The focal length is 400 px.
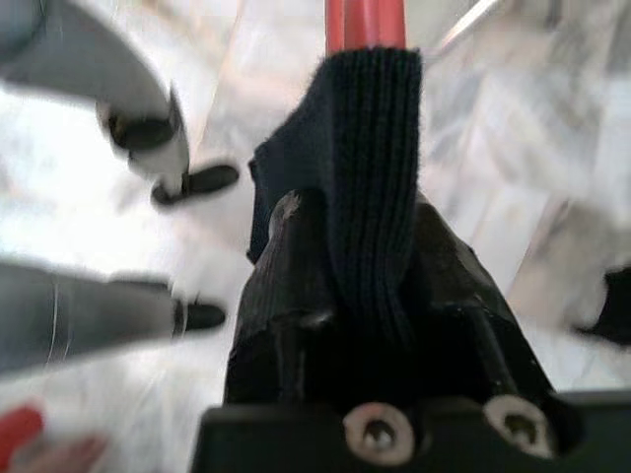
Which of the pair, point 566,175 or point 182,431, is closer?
point 182,431

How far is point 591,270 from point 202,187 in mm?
890

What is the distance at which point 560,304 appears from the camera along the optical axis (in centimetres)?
89.4

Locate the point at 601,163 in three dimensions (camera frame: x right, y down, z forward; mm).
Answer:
(688, -165, 945)

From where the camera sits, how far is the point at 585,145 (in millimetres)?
948

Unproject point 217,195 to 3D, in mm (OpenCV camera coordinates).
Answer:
(-209, -78, 853)

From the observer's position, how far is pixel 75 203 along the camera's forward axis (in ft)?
2.744

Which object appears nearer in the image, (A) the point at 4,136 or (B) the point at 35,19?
(B) the point at 35,19

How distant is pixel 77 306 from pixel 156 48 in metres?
0.772

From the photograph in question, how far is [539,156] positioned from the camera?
936 mm

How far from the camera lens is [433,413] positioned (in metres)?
0.058

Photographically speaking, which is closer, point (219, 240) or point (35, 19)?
point (35, 19)

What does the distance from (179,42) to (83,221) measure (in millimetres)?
454

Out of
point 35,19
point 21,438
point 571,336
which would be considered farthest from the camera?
point 571,336

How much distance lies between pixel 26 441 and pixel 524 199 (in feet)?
3.742

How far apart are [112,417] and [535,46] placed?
1.272m

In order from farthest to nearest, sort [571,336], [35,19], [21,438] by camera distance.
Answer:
[571,336] > [21,438] > [35,19]

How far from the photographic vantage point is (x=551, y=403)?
0.198 feet

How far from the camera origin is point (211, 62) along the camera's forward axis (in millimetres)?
903

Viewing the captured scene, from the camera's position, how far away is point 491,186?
915mm

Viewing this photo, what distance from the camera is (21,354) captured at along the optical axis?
0.903 feet

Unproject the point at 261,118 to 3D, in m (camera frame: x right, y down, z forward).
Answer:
(-0.119, -0.255, 0.890)

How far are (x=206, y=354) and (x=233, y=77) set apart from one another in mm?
610
